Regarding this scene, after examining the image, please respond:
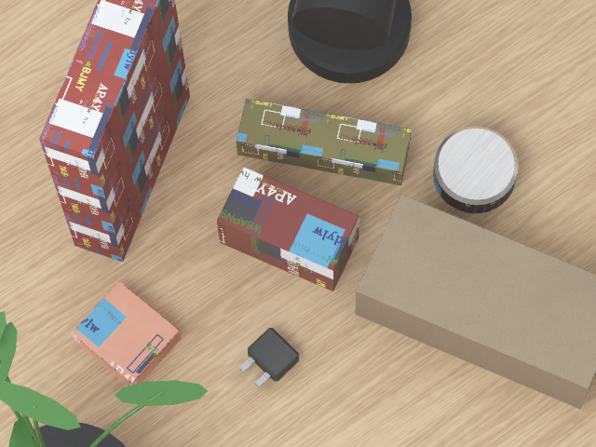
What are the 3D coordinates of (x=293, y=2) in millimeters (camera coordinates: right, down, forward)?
(-4, -229, 2433)

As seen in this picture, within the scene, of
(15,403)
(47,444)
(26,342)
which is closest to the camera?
(15,403)

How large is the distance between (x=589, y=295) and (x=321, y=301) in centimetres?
27.3

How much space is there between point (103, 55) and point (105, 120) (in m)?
0.064

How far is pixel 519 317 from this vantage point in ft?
7.454

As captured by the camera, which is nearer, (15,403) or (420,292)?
(15,403)

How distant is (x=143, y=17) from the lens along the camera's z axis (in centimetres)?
213.7

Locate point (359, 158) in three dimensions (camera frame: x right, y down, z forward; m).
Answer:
(0.063, -0.065, 2.369)

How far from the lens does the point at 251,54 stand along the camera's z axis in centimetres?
245.3

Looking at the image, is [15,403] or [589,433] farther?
[589,433]

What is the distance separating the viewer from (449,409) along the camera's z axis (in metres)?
2.325

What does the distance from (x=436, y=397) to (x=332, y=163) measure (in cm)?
26.0

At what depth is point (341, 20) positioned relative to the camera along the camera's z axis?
231.5 centimetres

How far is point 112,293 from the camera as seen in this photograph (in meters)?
2.337

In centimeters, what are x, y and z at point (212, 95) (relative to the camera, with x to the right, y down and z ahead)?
(-8.9, -13.3, 243.8)

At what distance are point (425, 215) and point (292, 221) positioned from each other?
131 mm

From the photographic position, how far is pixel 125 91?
83.88 inches

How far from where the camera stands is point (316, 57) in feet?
7.915

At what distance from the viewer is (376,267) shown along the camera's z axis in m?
2.291

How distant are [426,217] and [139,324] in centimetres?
30.3

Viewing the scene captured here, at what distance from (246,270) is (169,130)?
16.3 centimetres

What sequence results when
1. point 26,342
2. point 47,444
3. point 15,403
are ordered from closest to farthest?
point 15,403
point 47,444
point 26,342
